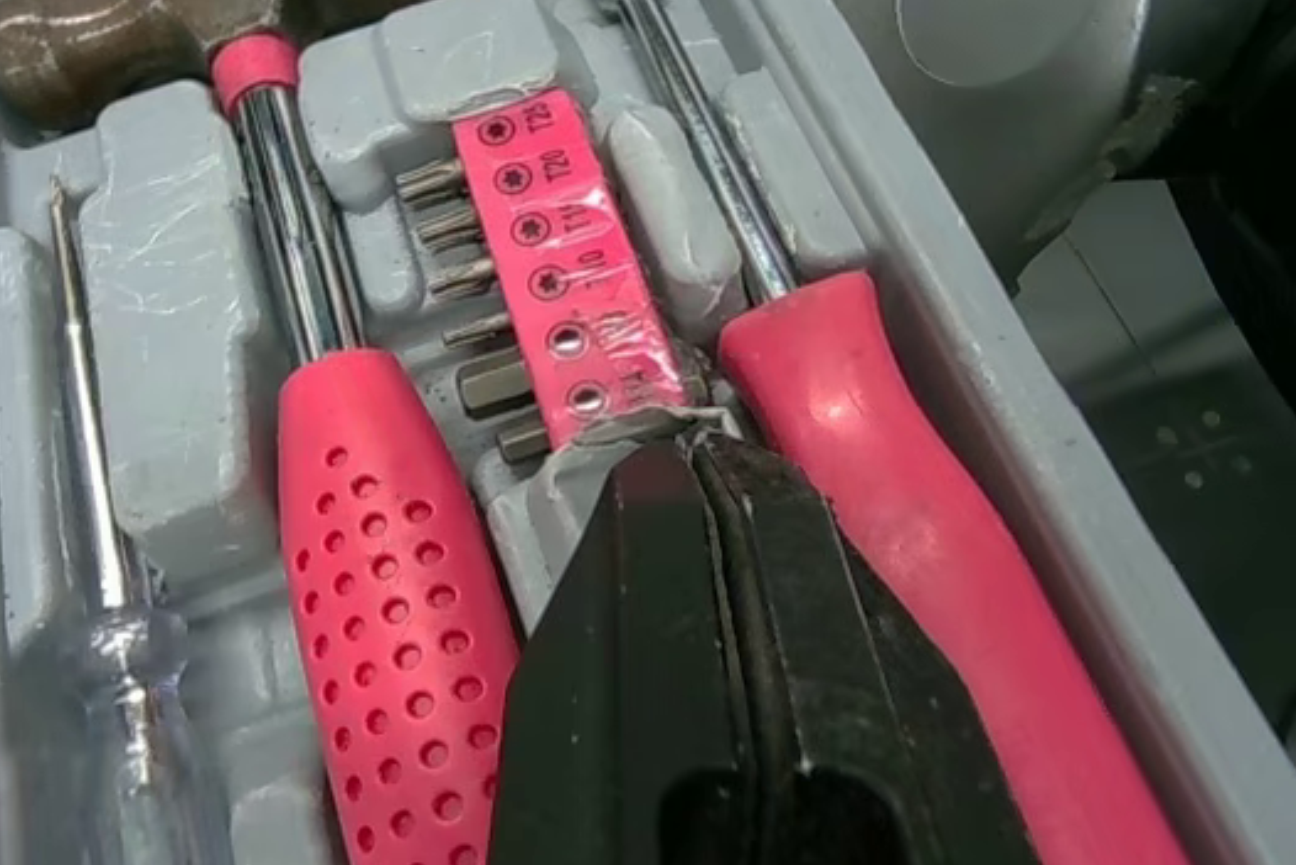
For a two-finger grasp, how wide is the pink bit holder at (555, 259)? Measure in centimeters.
1.4cm
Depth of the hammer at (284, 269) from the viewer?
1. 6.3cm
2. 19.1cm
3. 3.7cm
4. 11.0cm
4. 11.0cm
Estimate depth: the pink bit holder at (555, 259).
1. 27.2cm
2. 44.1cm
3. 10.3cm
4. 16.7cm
3. 10.3cm
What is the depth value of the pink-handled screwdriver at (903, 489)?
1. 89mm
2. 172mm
1. 89mm
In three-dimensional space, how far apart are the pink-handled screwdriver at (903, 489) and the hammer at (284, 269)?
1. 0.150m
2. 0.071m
2. 0.071m
